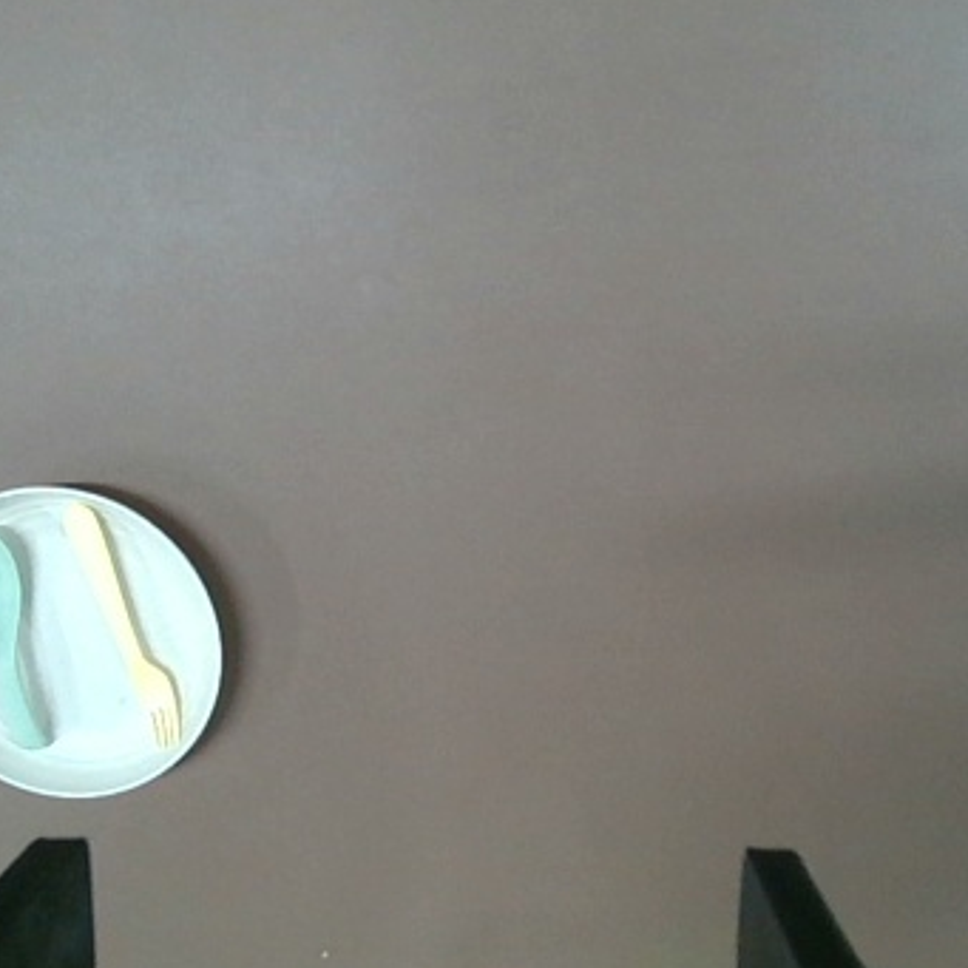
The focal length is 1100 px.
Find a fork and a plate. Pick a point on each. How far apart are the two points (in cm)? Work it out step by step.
Fork: pixel (154, 694), depth ≈ 68.4 cm
Plate: pixel (103, 750), depth ≈ 69.8 cm
Offset across the image ≈ 5.4 cm
Depth offset = 69.8 - 68.4 = 1.4 cm
Straight-line distance = √(offset across the image² + depth offset²) = √(5.4² + 1.4²) = 5.6 cm
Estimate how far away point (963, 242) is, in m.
0.61
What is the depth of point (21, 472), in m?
0.66
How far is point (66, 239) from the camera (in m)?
0.63
